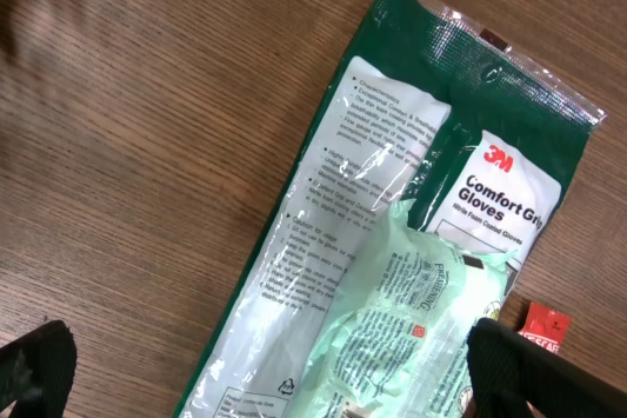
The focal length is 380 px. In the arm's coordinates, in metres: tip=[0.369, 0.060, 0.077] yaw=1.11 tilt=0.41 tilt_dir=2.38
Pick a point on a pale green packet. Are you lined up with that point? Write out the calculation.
Pale green packet: at (420, 287)
Spot straight below the gripper: (249, 265)
Offset right in the picture ≈ 0.065 m
Offset up in the picture ≈ -0.001 m
Picture right, in the arm's axes = (cos(yaw), sin(yaw)) = (cos(1.11), sin(1.11)) = (0.445, 0.896)
Picture up, in the arm's axes = (-sin(yaw), cos(yaw)) = (-0.896, 0.445)
Move = offset right × picture right + offset up × picture up = 0.065 × (0.445, 0.896) + (-0.001) × (-0.896, 0.445) = (0.030, 0.058) m
New position = tip + move = (0.369, 0.060) + (0.030, 0.058) = (0.399, 0.118) m
Length of the move = √(0.030² + 0.058²) = 0.065 m
Lined up (within 0.02 m)? 0.065 ≥ 0.02, so no
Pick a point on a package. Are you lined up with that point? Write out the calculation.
Package: at (422, 77)
Spot straight below the gripper: (249, 265)
Offset right in the picture ≈ 0.082 m
Offset up in the picture ≈ 0.090 m
Picture right, in the arm's axes = (cos(yaw), sin(yaw)) = (cos(1.11), sin(1.11)) = (0.445, 0.896)
Picture up, in the arm's axes = (-sin(yaw), cos(yaw)) = (-0.896, 0.445)
Move = offset right × picture right + offset up × picture up = 0.082 × (0.445, 0.896) + 0.090 × (-0.896, 0.445) = (-0.044, 0.114) m
New position = tip + move = (0.369, 0.060) + (-0.044, 0.114) = (0.325, 0.174) m
Length of the move = √((-0.044)² + 0.114²) = 0.122 m
Lined up (within 0.02 m)? 0.122 ≥ 0.02, so no
